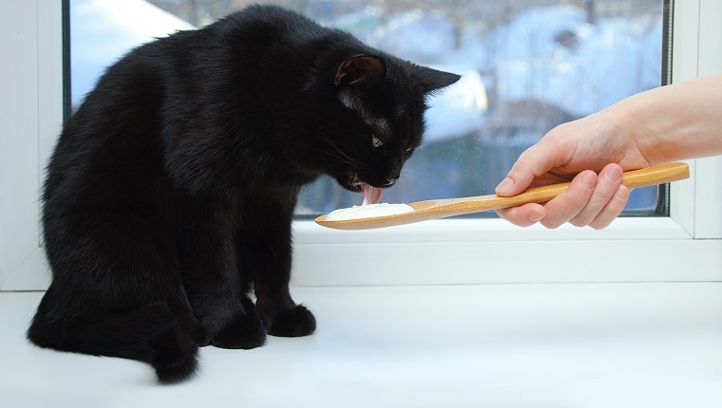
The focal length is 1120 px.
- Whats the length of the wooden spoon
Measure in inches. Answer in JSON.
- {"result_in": 11}
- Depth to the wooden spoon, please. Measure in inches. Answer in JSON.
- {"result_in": 35}
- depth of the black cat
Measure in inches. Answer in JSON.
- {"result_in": 36}
